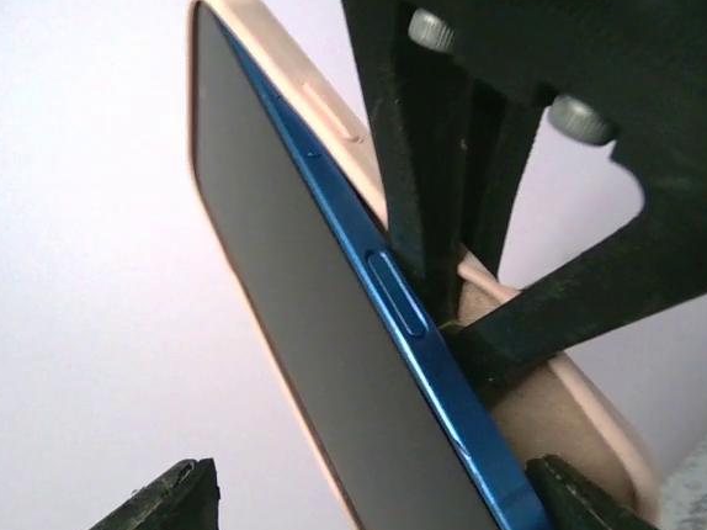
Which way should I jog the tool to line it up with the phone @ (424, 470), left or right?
Right for the phone @ (424, 470).
